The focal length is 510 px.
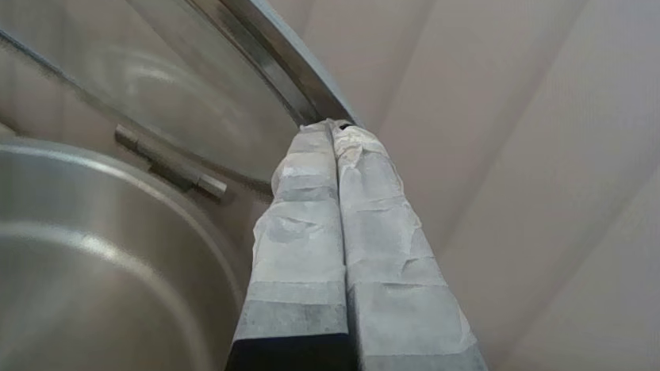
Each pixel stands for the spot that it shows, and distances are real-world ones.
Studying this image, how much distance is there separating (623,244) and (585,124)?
7.7 cm

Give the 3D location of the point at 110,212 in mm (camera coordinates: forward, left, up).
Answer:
(363, 162, -20)

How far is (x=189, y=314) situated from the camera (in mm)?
357

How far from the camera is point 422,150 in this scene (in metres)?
0.335

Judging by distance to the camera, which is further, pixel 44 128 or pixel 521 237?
pixel 44 128

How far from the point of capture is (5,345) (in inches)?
12.48

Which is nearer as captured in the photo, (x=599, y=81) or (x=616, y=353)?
(x=599, y=81)

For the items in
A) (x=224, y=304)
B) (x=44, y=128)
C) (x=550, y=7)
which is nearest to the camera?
(x=550, y=7)

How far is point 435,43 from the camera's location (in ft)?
0.989

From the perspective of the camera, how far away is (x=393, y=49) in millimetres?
313

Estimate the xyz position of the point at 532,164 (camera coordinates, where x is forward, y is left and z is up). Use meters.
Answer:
(0.310, -0.119, 0.013)

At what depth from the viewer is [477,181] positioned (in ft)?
1.081

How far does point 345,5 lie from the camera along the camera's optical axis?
1.026 ft

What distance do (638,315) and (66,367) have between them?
0.360 m

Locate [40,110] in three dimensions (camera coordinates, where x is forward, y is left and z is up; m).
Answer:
(0.476, 0.287, 0.074)

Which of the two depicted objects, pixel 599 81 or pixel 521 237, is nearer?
pixel 599 81

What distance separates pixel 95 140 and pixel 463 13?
1.145 feet

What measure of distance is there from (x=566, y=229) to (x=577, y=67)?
9.9 cm

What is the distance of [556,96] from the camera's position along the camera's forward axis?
28.8 centimetres

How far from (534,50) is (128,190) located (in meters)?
0.277

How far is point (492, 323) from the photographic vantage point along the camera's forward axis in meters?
0.371

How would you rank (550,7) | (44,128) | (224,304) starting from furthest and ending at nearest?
(44,128)
(224,304)
(550,7)

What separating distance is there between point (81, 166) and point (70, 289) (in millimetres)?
88
